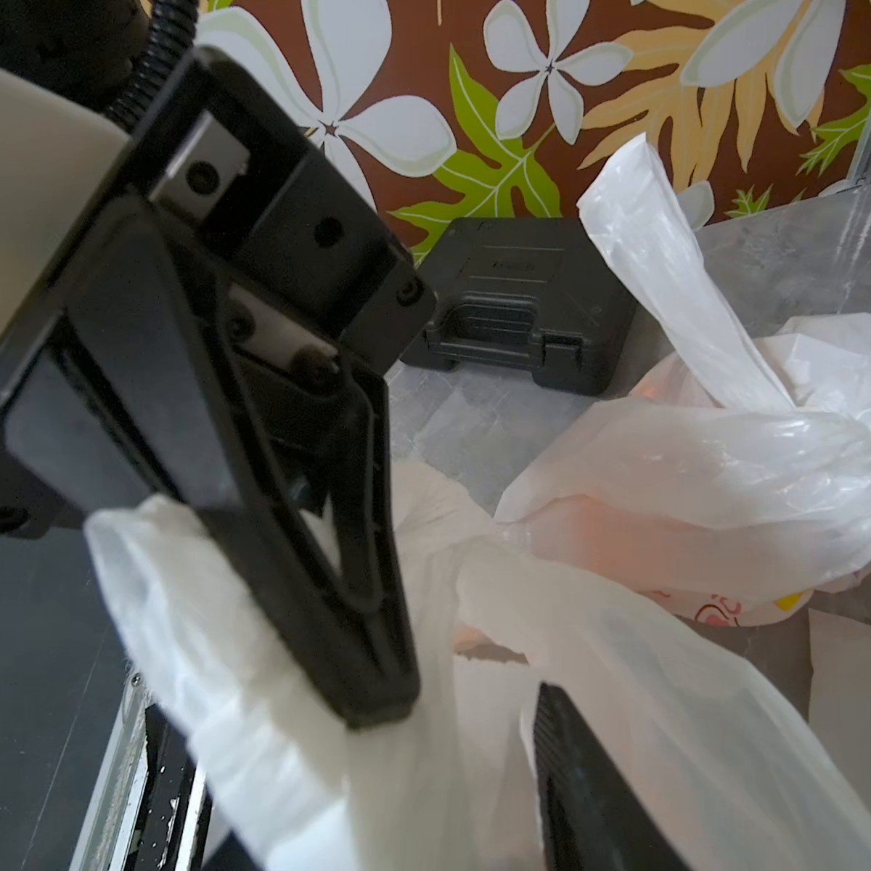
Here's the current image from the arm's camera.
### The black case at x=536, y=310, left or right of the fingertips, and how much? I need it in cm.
For the black case at x=536, y=310: 8.6cm to the right.

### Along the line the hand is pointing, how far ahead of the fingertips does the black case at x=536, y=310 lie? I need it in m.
Around 0.389m forward.

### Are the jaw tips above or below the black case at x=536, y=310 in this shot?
The jaw tips appear below the black case at x=536, y=310 in the shot.

